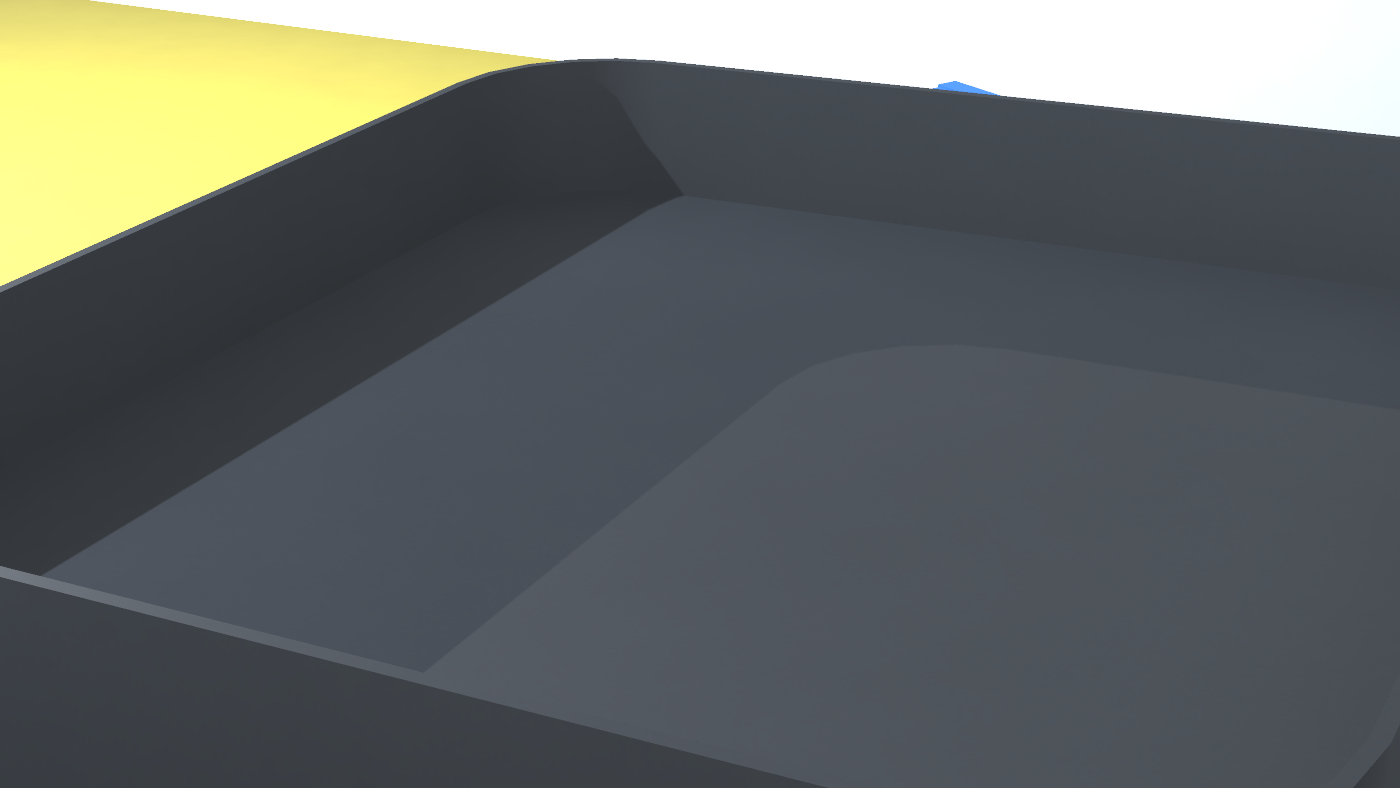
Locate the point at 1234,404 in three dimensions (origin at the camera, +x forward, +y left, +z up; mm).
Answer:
(358, -84, -2)

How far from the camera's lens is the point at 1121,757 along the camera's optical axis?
26.4 centimetres

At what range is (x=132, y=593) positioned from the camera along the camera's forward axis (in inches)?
12.20

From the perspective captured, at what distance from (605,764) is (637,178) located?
0.851ft

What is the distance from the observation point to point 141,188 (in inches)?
98.44

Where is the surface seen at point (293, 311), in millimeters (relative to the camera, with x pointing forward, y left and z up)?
(409, 73, 15)

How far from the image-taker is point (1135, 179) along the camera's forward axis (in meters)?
0.418

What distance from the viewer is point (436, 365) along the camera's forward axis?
38.3 cm

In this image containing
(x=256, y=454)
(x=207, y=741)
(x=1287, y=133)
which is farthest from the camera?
(x=1287, y=133)

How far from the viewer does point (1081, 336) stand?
1.268 ft

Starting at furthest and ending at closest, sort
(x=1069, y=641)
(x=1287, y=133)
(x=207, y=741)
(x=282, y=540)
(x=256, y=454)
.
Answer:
(x=1287, y=133) > (x=256, y=454) > (x=282, y=540) > (x=1069, y=641) > (x=207, y=741)

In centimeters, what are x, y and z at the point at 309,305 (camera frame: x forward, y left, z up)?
(41.2, 7.1, 1.6)

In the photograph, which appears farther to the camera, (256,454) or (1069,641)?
(256,454)

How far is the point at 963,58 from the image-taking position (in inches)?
104.39

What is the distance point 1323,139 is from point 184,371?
202 mm

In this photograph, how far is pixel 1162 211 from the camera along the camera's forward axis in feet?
1.370

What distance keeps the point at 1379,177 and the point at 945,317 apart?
0.262 ft

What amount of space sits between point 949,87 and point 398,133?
0.167m

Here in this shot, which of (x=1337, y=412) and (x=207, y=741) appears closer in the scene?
(x=207, y=741)

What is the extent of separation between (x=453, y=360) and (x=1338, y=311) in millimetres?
154

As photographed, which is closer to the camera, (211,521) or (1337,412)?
(211,521)

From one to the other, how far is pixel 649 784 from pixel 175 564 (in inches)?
4.72

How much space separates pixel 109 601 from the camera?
0.249 m
